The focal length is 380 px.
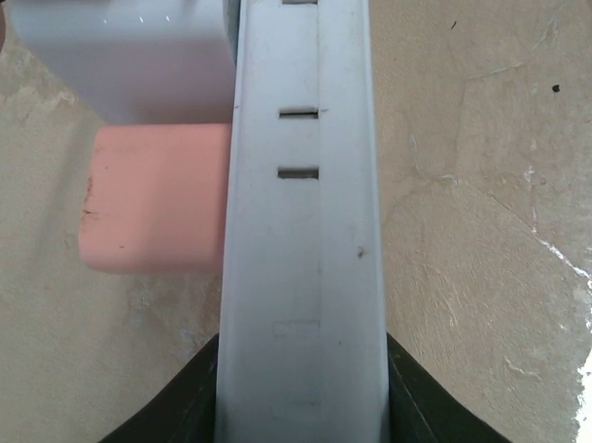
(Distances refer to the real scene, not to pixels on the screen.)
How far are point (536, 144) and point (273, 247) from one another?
128 millimetres

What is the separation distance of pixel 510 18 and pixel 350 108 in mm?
130

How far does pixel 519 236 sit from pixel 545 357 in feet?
0.143

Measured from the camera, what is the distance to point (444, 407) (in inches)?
2.36

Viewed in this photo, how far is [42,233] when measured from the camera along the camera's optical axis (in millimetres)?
211

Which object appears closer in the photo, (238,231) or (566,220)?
(238,231)

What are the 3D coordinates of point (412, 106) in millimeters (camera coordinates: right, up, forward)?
(51, 50, 165)

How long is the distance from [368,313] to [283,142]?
0.126 ft

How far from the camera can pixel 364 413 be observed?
66 millimetres

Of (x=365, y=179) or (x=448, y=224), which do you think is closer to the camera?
(x=365, y=179)

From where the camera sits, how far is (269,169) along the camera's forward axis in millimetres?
78

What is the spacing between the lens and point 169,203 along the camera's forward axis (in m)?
0.103

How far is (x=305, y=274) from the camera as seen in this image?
0.072 meters

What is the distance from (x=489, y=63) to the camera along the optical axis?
0.522ft

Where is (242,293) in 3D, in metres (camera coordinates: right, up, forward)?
(-0.010, -0.014, 0.072)

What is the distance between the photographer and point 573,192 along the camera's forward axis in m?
0.140

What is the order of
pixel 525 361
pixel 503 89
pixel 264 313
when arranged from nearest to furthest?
1. pixel 264 313
2. pixel 525 361
3. pixel 503 89

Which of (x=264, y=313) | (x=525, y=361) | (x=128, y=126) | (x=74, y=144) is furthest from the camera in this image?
(x=74, y=144)

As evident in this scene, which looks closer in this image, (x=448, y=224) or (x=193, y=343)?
(x=448, y=224)

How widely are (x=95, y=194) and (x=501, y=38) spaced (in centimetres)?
16.9

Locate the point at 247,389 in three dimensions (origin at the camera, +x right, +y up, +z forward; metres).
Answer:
(-0.009, -0.030, 0.068)

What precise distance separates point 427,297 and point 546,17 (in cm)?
12.8

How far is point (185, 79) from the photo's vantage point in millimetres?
105
